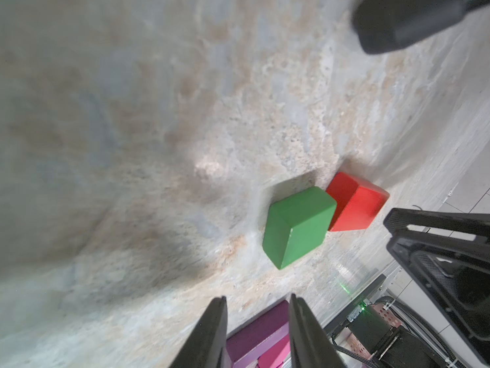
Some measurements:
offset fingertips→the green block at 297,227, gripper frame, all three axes Move the gripper 1.5 centimetres to the right, 3.0 centimetres up and 1.1 centimetres forward.
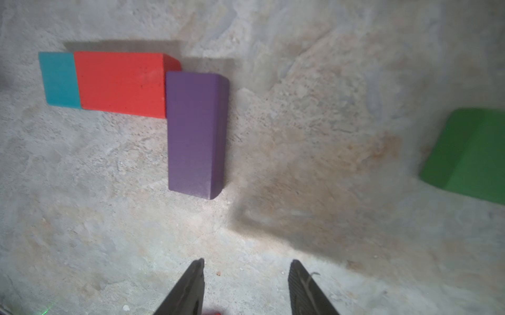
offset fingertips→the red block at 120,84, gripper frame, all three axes Move the gripper 7.1 centimetres to the left, 8.1 centimetres up and 4.4 centimetres forward.
